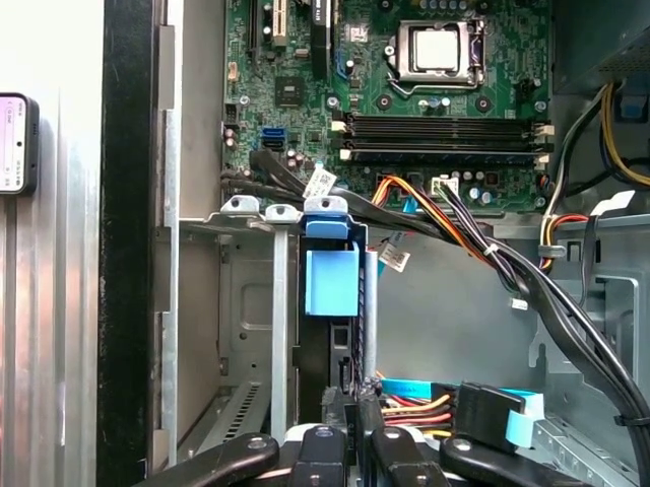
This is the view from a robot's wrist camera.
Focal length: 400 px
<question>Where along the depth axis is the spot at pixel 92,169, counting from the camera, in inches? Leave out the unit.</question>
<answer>12.5</answer>
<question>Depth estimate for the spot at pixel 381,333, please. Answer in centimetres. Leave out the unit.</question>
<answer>32.0</answer>
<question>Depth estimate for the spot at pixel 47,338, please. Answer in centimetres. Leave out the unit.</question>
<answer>31.8</answer>
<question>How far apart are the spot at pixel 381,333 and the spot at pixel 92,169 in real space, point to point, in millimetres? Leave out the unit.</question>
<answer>264</answer>
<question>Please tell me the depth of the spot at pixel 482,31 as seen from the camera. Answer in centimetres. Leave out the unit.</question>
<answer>29.8</answer>
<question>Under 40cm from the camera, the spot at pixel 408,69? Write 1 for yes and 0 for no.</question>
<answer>1</answer>
